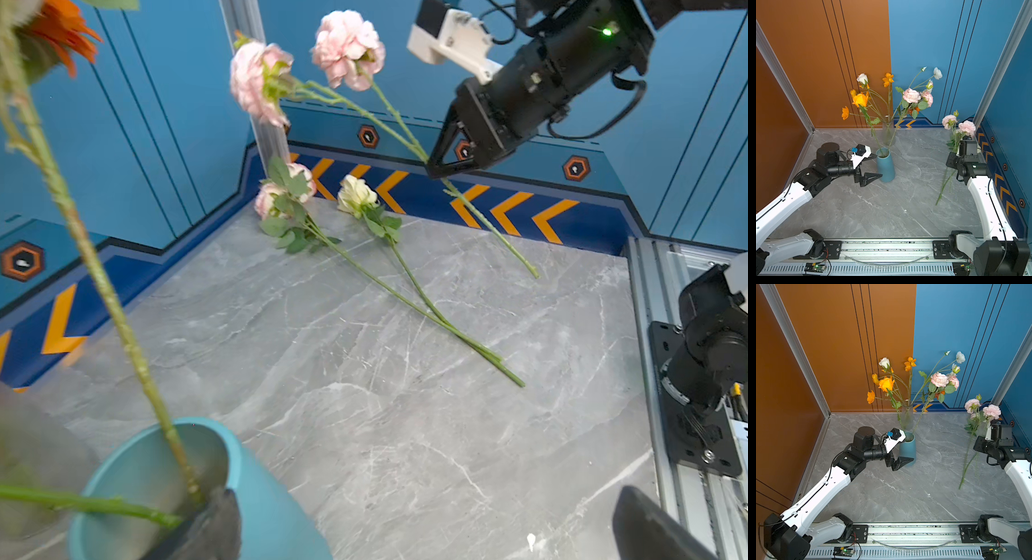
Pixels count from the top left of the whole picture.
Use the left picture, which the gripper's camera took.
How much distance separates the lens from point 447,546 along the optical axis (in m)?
0.343

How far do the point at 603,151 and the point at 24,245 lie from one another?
81.3cm

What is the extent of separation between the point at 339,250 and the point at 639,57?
1.621ft

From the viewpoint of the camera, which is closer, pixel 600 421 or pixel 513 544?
pixel 513 544

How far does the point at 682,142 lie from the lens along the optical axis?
0.540 m

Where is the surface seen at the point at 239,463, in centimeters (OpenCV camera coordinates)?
(-6.3, 8.4, 19.6)

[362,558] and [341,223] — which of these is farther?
[341,223]

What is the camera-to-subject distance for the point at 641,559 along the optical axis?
0.251 feet

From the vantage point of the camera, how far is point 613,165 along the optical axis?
23.66 inches

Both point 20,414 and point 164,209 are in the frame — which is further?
point 164,209

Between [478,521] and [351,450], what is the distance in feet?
0.485

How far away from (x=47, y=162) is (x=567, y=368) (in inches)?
19.81

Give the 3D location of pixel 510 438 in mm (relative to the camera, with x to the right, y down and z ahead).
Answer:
(155, 167, 408)

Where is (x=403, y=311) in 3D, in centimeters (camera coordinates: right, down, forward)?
(4.7, 4.4, 56.3)

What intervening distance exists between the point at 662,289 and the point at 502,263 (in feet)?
0.843

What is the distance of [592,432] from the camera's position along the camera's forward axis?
0.403 meters

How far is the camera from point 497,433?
41.4cm

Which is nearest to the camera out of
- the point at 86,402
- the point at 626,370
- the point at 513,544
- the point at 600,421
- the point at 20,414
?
the point at 513,544

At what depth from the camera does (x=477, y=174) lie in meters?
0.716

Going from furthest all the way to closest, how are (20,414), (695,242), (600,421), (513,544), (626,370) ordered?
(695,242) → (626,370) → (600,421) → (20,414) → (513,544)

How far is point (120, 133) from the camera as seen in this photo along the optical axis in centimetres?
59.6

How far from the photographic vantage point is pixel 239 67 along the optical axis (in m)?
0.396

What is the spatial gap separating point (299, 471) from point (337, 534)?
7.4 cm
